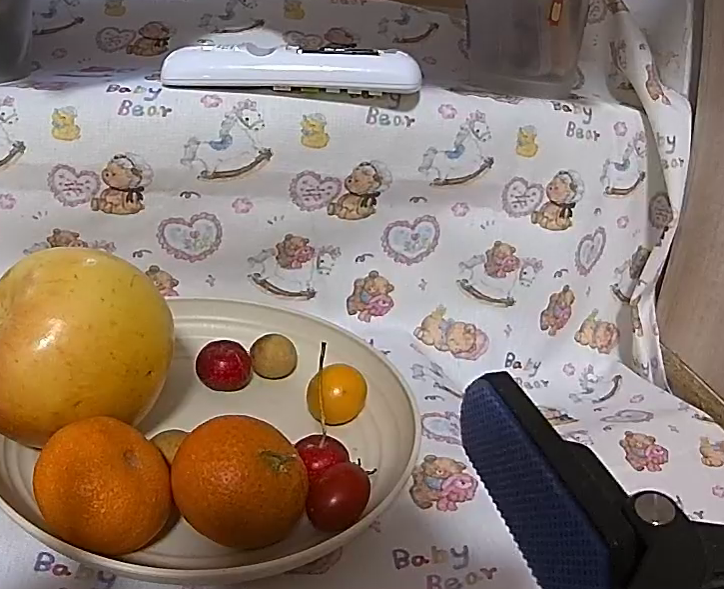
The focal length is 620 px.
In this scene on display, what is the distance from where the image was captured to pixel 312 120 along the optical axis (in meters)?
0.31

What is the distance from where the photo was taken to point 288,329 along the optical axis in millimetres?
332

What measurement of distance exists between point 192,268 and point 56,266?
13.3cm

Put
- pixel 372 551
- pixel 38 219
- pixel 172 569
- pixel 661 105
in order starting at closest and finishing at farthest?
pixel 172 569, pixel 372 551, pixel 38 219, pixel 661 105

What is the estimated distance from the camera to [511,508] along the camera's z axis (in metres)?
0.10

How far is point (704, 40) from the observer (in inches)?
13.43

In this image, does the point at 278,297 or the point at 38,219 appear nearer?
the point at 38,219

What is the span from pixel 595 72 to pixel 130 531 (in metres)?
0.39

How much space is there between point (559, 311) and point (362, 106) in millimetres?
191

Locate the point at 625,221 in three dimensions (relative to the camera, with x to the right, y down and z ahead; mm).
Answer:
(187, -43, 400)

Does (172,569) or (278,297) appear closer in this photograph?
(172,569)

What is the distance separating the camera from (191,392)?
292 millimetres

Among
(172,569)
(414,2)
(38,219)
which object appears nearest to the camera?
(172,569)

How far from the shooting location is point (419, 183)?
0.35 meters

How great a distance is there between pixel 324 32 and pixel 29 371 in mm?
320

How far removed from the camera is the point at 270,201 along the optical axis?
333 mm

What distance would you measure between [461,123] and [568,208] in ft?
0.31

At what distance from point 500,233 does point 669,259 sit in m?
0.14

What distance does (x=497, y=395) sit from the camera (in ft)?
0.34

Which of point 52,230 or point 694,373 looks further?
point 694,373

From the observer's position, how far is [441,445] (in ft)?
0.93

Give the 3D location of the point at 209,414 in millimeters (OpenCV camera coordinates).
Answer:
(-70, 58, 281)

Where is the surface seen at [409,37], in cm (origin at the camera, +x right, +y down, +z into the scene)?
(4.1, -18.5, 42.5)
